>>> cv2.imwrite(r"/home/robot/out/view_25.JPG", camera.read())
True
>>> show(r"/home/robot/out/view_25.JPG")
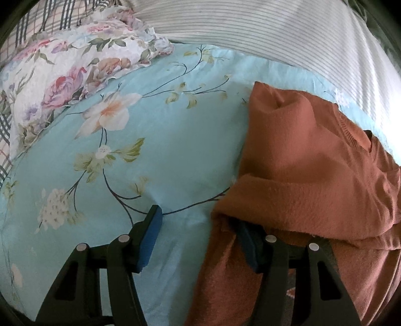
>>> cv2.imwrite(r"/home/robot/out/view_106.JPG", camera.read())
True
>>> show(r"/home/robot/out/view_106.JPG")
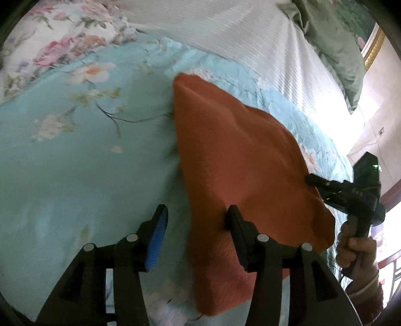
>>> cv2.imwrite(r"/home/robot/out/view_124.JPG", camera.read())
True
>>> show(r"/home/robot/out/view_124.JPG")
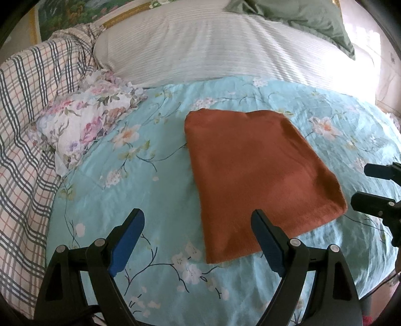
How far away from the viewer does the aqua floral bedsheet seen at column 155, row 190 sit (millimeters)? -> approx. 272 mm
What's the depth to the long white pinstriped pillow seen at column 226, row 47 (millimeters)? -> approx. 416 mm
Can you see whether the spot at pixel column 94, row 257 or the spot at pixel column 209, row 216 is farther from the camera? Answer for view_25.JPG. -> the spot at pixel column 209, row 216
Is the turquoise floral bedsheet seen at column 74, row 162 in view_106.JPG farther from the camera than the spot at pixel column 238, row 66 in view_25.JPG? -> no
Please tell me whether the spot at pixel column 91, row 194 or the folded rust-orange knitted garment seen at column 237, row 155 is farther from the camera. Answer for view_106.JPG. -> the folded rust-orange knitted garment seen at column 237, row 155
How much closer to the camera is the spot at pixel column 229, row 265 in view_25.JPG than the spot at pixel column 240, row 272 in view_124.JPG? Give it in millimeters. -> 68 mm
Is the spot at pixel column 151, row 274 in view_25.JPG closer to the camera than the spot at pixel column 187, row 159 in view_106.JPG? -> yes
